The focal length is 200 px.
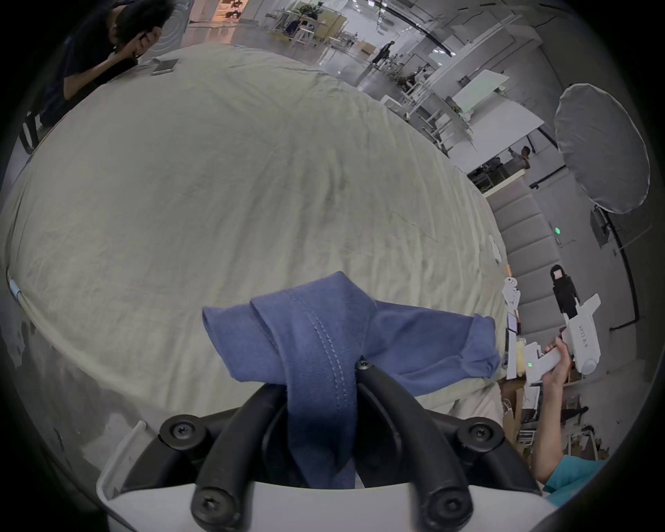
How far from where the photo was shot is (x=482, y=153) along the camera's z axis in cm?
201.6

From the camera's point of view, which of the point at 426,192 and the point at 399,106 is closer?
the point at 426,192

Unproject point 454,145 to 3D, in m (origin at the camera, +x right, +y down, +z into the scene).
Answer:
(2.180, -2.173, 2.643)

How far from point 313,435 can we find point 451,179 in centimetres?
97.9

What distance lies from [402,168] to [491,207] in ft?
3.426

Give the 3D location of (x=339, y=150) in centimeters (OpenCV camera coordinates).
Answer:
(1.4, -24.6, 36.9)

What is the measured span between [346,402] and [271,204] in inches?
9.52

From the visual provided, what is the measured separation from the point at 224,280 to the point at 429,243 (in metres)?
0.409

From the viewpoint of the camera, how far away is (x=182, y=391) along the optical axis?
128 millimetres

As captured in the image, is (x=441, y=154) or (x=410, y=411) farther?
(x=441, y=154)

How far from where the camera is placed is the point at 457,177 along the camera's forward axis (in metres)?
0.828

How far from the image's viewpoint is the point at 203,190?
0.205 metres

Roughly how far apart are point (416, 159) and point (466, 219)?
29.7 centimetres

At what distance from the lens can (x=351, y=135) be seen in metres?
0.423

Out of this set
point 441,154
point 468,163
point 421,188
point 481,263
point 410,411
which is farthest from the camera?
point 468,163

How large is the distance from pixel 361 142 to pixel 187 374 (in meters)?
0.556

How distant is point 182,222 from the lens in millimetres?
182

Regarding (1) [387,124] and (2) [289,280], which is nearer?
(2) [289,280]

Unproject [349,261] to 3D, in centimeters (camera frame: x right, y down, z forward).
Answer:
(2.3, -0.8, 27.9)

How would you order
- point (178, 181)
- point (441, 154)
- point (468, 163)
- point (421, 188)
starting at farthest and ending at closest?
1. point (468, 163)
2. point (441, 154)
3. point (421, 188)
4. point (178, 181)

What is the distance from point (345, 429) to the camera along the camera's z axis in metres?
0.070

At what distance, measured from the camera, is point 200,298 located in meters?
0.170

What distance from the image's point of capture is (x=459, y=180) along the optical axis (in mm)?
824
